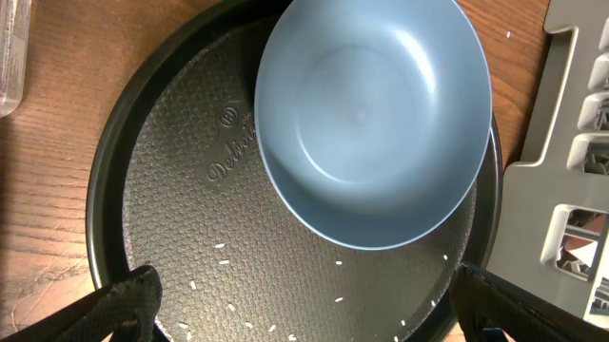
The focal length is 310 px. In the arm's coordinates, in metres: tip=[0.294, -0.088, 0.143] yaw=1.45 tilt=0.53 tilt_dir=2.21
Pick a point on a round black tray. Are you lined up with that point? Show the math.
Round black tray: pixel (108, 237)
Spot straight below the gripper: (227, 197)
Error right in the image ~ -0.075 m
Error up in the image ~ -0.019 m
Image right, in the arm's axes = (cos(yaw), sin(yaw)) = (cos(1.45), sin(1.45)) = (0.121, 0.993)
Image up, in the arm's axes = (-sin(yaw), cos(yaw)) = (-0.993, 0.121)
Move = error right * image right + error up * image up = -0.075 * (0.121, 0.993) + (-0.019) * (-0.993, 0.121) = (0.010, -0.077) m
Target = tip + move = (0.294, -0.088) + (0.010, -0.077) = (0.304, -0.165) m
Distance to move = sqrt(0.010**2 + (-0.077)**2) = 0.078 m
Lined up (within 0.02 m)? 0.078 >= 0.02, so no
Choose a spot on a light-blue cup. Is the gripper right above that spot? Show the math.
Light-blue cup: pixel (373, 112)
Spot straight below the gripper: (227, 197)
Error right in the image ~ 0.125 m
Error up in the image ~ 0.069 m
Image right, in the arm's axes = (cos(yaw), sin(yaw)) = (cos(1.45), sin(1.45)) = (0.121, 0.993)
Image up, in the arm's axes = (-sin(yaw), cos(yaw)) = (-0.993, 0.121)
Move = error right * image right + error up * image up = 0.125 * (0.121, 0.993) + 0.069 * (-0.993, 0.121) = (-0.053, 0.132) m
Target = tip + move = (0.294, -0.088) + (-0.053, 0.132) = (0.241, 0.044) m
Distance to move = sqrt((-0.053)**2 + 0.132**2) = 0.142 m
Lined up (within 0.02 m)? 0.142 >= 0.02, so no
